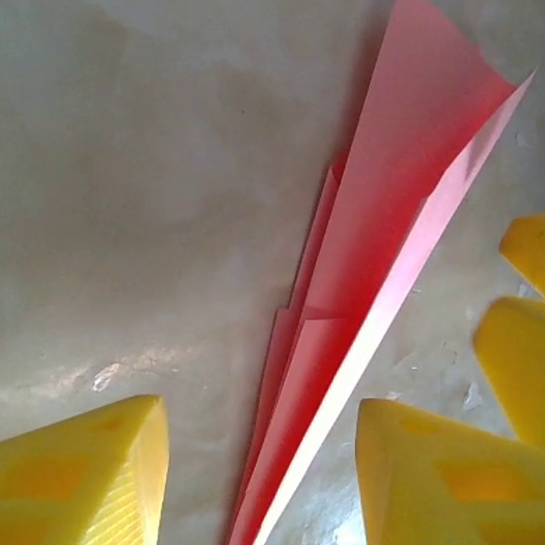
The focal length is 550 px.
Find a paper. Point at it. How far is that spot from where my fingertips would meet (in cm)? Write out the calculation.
Where the fingertips would meet: at (262, 424), depth ≈ 9.4 cm
Paper: at (436, 113), depth ≈ 19.4 cm
Ahead = object depth - fingertip depth = 19.4 - 9.4 = 10.0 cm
Right of the fingertips ≈ 6.2 cm
Down from the fingertips ≈ -7.3 cm
Total distance = √(ahead² + right² + down²) = √(10.0² + 6.2² + (-7.3)²) = 13.8 cm
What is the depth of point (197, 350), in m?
0.142
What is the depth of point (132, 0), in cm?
11.7
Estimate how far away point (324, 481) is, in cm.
18.4
